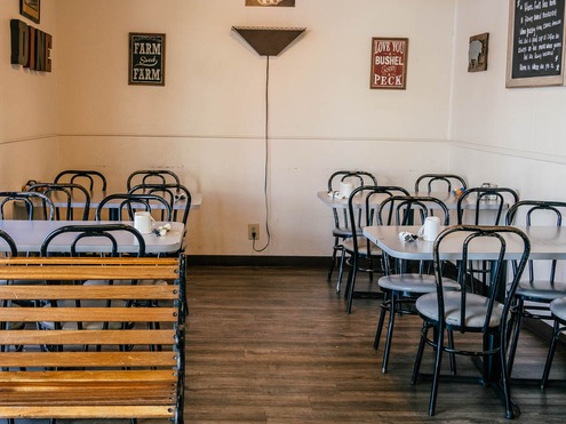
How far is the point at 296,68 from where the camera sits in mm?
6373

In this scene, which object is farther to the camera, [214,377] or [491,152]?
[491,152]

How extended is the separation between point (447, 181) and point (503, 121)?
0.91 metres

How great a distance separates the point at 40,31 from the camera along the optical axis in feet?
17.8

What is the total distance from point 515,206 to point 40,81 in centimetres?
353

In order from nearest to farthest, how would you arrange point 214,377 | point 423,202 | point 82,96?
point 214,377 < point 423,202 < point 82,96

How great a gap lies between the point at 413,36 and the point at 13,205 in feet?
11.8

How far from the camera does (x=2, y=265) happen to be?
9.30 ft

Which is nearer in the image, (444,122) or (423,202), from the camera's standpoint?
(423,202)

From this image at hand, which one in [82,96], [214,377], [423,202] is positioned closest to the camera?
[214,377]

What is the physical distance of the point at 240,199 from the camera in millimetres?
6462

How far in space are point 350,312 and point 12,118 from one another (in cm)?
257

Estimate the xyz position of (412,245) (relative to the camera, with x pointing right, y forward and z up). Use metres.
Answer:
(0.61, 3.58, -0.16)

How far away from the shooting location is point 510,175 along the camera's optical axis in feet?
17.2

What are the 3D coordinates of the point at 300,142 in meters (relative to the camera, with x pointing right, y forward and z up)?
(0.15, 6.47, 0.60)

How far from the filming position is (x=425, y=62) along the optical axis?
6469 mm

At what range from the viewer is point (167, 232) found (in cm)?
384

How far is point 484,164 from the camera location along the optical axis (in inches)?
225

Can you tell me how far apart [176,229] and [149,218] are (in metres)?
0.21

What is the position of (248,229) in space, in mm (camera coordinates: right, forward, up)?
(-299, 6503, -149)

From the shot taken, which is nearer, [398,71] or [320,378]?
[320,378]

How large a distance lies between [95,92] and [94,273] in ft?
12.5

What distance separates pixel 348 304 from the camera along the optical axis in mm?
5125
